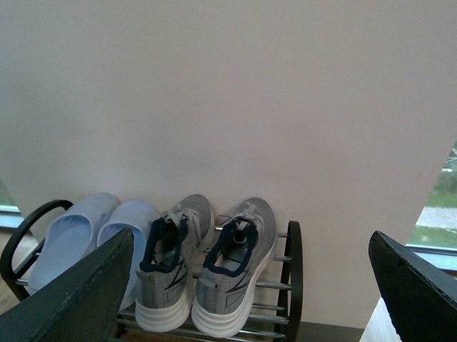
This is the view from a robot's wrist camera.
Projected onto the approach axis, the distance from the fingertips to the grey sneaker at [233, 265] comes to 211 mm.
